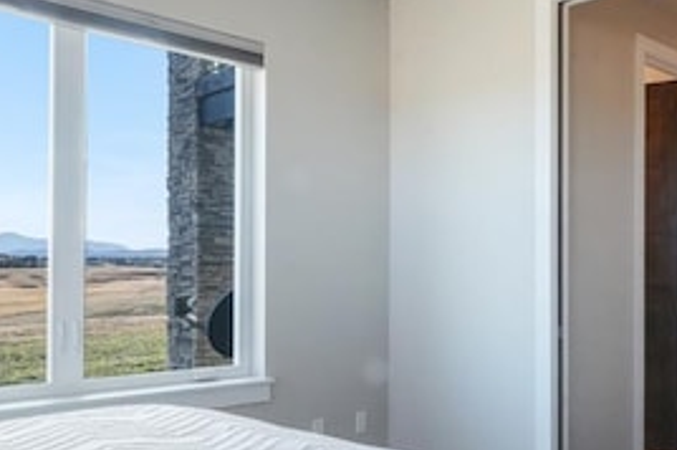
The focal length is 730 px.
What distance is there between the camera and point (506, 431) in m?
3.24

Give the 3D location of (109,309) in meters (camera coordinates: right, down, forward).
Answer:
(-0.93, 0.35, 3.02)

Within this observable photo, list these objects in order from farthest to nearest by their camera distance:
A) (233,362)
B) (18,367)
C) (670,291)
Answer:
1. (670,291)
2. (233,362)
3. (18,367)

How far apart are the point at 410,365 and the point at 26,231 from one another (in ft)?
6.19

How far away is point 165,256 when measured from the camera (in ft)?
10.6

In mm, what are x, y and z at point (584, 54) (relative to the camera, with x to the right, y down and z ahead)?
(1198, -817, 3537)

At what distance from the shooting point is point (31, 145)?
2.88 meters

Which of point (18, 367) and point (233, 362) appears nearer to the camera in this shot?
point (18, 367)

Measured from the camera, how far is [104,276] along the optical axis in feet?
9.89

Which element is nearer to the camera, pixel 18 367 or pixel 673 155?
pixel 18 367

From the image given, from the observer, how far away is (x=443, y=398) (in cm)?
351

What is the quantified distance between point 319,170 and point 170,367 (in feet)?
3.80

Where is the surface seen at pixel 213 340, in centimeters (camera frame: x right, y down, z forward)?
(-56, 53, 333)

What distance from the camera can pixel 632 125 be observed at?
12.6 feet

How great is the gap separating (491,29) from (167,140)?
1563mm

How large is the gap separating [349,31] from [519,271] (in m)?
1.49

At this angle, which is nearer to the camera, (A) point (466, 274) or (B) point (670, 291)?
(A) point (466, 274)

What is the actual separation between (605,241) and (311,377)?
161 cm

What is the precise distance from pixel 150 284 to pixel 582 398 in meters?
2.08

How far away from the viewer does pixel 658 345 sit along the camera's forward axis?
4.27 meters

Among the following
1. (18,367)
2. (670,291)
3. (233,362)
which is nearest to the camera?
(18,367)

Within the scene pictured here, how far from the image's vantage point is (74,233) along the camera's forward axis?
2.93 meters

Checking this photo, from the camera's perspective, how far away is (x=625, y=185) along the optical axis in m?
3.77
